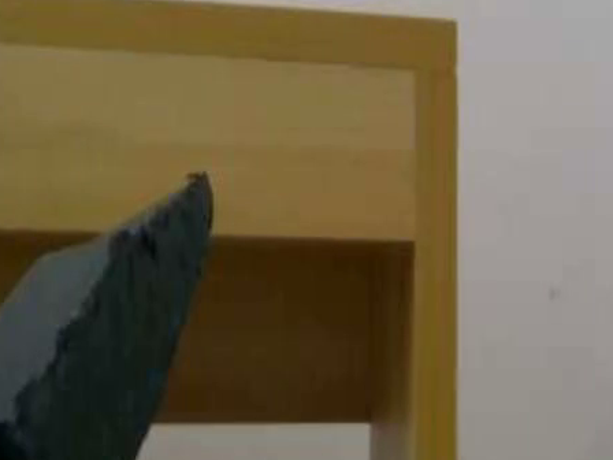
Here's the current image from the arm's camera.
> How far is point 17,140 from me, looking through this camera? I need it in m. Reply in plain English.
The estimated depth of point 17,140 from the camera is 0.35 meters.
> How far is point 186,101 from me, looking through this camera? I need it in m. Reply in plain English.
The estimated depth of point 186,101 from the camera is 0.35 meters.
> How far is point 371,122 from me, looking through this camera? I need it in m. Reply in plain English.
The estimated depth of point 371,122 from the camera is 0.35 meters.
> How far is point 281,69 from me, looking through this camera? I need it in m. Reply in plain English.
The estimated depth of point 281,69 from the camera is 0.35 meters.
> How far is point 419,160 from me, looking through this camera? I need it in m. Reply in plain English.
The estimated depth of point 419,160 from the camera is 0.35 meters.
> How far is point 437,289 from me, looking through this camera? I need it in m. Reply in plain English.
The estimated depth of point 437,289 from the camera is 0.35 meters.
